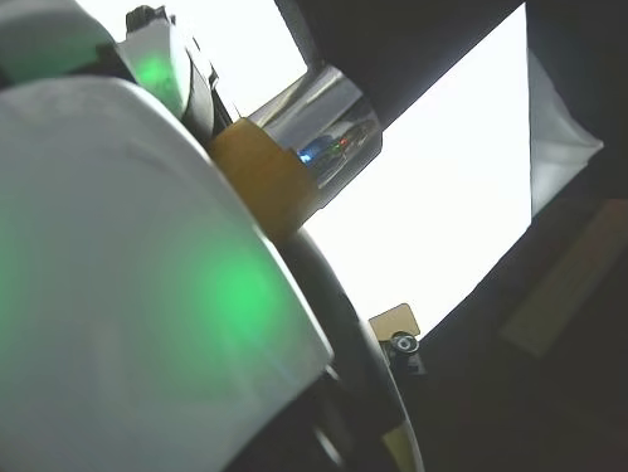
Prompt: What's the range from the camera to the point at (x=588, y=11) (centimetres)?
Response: About 48.0 centimetres

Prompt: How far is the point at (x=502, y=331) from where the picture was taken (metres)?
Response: About 1.703 metres

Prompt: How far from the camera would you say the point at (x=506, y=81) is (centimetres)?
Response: About 48.7 centimetres

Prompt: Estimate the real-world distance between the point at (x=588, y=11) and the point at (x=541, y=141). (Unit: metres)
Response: About 0.166 metres

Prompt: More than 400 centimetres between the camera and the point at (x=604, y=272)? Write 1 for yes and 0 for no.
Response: 0

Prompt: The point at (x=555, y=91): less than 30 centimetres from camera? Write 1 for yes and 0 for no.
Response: 0

